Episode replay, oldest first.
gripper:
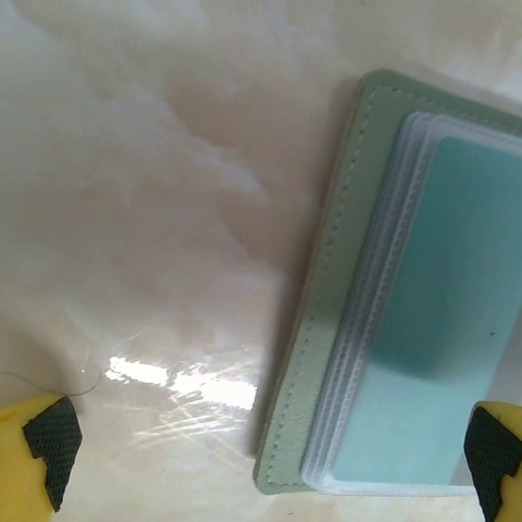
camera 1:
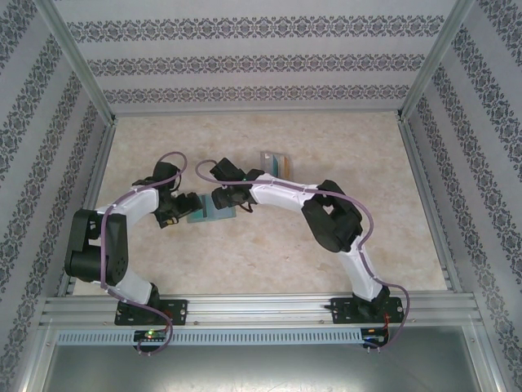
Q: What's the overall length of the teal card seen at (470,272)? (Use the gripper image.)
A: 3.6in.
